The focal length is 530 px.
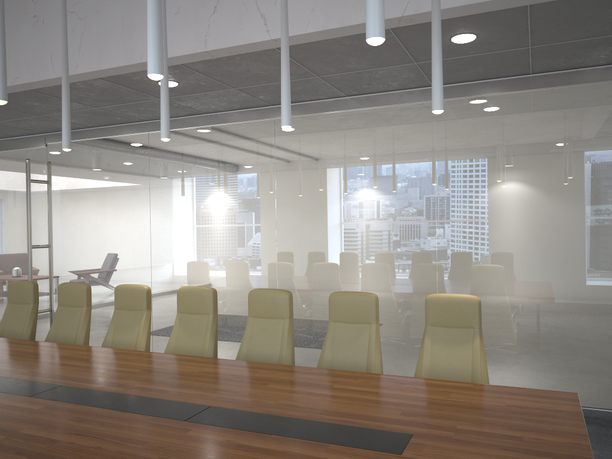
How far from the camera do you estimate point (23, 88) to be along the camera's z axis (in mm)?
5618

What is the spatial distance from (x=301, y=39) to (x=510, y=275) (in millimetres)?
3273

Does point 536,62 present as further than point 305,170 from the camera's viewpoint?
No

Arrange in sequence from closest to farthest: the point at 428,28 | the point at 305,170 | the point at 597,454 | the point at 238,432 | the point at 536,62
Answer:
the point at 238,432 < the point at 428,28 < the point at 597,454 < the point at 536,62 < the point at 305,170

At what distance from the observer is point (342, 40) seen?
14.4 ft

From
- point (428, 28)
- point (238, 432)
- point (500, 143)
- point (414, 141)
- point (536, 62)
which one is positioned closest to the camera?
point (238, 432)

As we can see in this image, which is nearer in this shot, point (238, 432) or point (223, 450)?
point (223, 450)

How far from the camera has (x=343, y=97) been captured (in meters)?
6.29

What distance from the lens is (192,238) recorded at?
7238 mm

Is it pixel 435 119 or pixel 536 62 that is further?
pixel 435 119

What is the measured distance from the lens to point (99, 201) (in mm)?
7896

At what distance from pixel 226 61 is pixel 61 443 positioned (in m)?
3.48

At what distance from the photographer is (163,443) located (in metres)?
2.64

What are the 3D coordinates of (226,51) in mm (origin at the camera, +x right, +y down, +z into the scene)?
(-684, -1536, 4580)

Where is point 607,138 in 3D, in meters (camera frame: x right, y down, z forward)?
(2.99, -0.90, 5.25)

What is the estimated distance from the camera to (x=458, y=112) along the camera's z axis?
5819mm

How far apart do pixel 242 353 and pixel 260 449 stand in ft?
7.39

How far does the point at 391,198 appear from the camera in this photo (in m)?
6.13

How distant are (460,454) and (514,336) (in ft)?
11.5

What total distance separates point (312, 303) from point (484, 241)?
217 centimetres

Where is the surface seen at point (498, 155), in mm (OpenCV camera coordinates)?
(2058, -788, 5660)

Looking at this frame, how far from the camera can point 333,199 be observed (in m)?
6.41

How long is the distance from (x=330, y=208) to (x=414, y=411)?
365 cm
